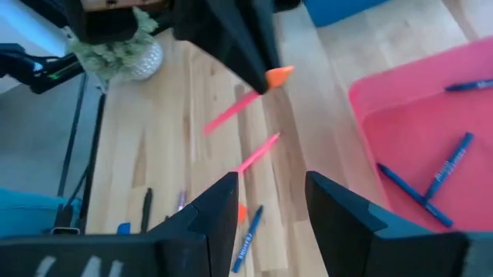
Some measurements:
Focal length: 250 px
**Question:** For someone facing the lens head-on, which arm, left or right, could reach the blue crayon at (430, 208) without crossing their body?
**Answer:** left

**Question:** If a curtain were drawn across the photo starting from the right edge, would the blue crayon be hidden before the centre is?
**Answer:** yes

